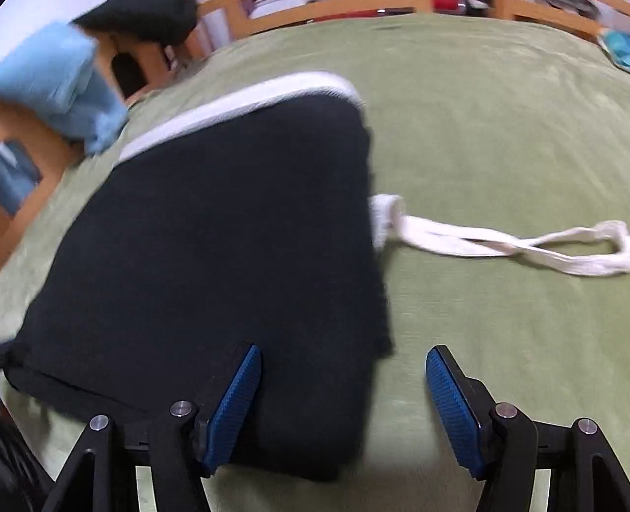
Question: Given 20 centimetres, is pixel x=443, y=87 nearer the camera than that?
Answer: no

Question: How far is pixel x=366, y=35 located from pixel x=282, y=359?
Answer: about 78.2 centimetres

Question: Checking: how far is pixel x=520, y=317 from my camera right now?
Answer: about 12.7 centimetres

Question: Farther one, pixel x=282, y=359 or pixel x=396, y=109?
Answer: pixel x=396, y=109

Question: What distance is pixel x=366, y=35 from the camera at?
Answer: about 60.1 centimetres

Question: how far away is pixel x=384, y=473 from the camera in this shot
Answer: about 10.2 centimetres

